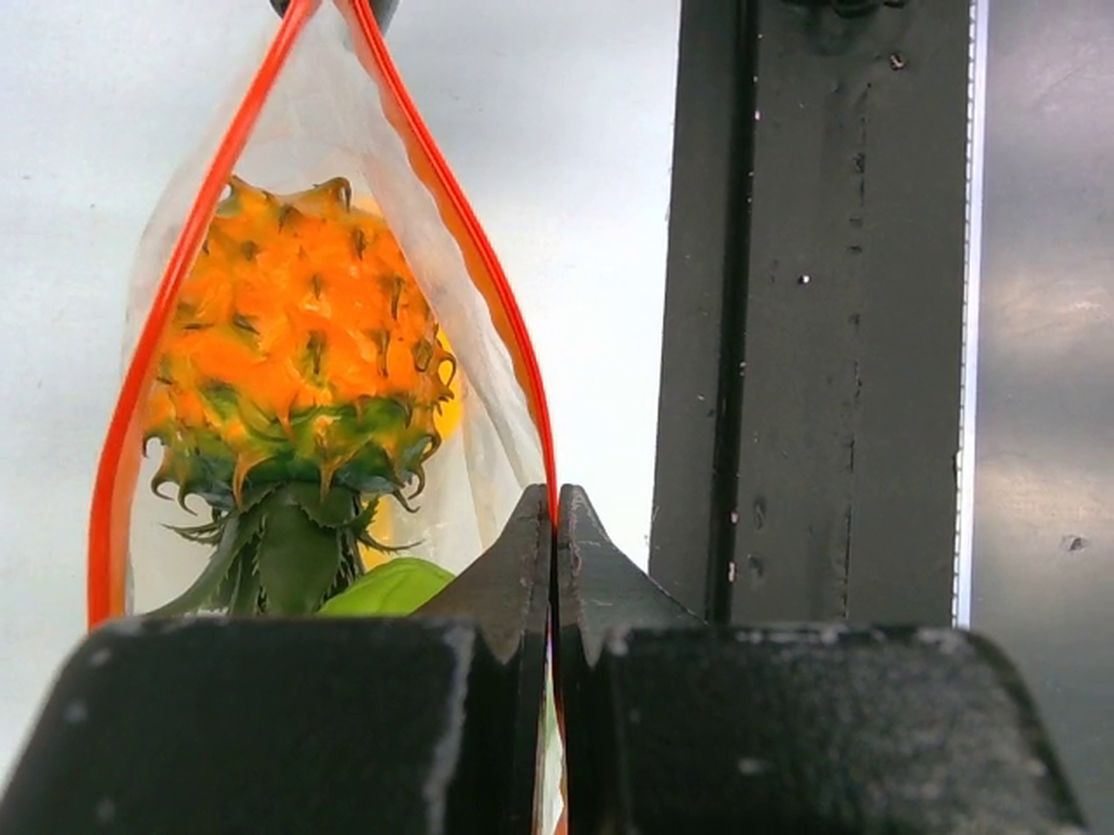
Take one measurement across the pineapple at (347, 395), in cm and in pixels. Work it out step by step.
Actual span: about 8.6 cm
Endpoints: (152, 395), (453, 395)
Apparent span = 453 - 152 = 301 px
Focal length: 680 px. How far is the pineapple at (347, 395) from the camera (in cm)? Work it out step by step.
Depth = focal length * actual span / apparent span = 680 * 8.6 / 301 = 19.4 cm
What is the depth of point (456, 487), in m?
0.333
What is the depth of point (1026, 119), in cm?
36.6
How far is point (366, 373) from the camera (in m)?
0.189
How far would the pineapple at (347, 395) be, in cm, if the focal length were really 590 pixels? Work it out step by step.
Depth = focal length * actual span / apparent span = 590 * 8.6 / 301 = 16.9 cm
